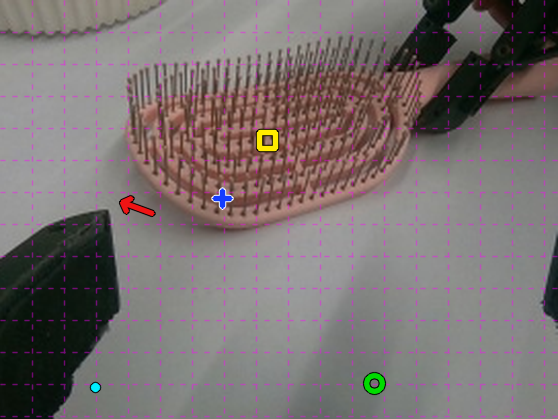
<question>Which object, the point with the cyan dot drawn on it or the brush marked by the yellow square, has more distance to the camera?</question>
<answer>the brush marked by the yellow square</answer>
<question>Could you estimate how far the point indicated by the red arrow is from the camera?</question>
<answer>6.7 inches</answer>
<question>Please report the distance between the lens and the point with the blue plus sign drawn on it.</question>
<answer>6.5 inches</answer>
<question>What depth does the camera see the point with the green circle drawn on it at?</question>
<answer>5.7 inches</answer>
